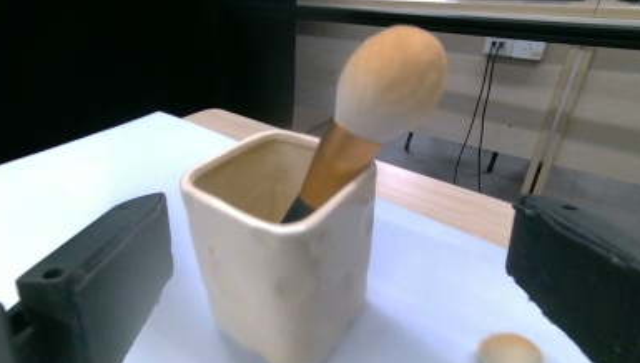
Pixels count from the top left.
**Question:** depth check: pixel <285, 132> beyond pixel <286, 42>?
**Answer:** No.

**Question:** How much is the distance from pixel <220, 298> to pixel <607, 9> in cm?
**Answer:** 118.6

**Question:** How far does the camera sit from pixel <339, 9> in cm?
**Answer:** 106.3

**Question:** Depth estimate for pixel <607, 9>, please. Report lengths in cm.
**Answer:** 93.7

